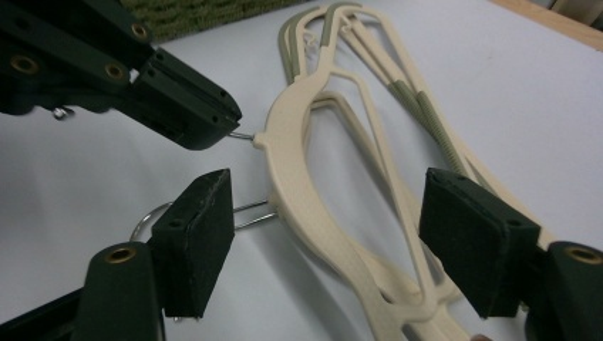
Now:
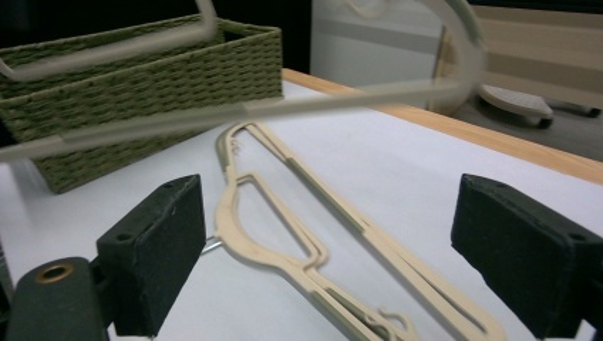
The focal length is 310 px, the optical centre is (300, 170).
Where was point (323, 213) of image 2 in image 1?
hidden
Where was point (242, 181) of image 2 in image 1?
[319, 105]
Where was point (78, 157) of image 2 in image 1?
hidden
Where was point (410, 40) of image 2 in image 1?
out of view
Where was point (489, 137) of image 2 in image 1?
out of view
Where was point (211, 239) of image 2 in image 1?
[263, 205]
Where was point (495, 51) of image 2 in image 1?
out of view
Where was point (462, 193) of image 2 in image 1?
on the gripper
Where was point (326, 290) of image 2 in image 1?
out of view
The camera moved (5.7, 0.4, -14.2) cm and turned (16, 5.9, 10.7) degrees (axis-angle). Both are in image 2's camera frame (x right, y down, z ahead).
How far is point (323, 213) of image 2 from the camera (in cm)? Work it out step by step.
Match in image 1: hidden, so can't triangulate
Depth by eye ~ 32.9 cm
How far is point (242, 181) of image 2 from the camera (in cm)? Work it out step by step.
Match in image 1: (319, 105)
Lens distortion: small
Corrected for the turn = (319, 105) rotated by (-16, -5.9, -10.7) degrees = (283, 193)
Parallax in x = 283 - 242 = 41 px
Pixels from centre = 283 - 300 = -17 px
Depth = (focal length * move right - pixels from centre * move ahead) / parallax = (310 * 5.7 - (-17) * (-14.2)) / 41 = (1767 - 241.4) / 41 = 1525.6 / 41 = 37.2 cm
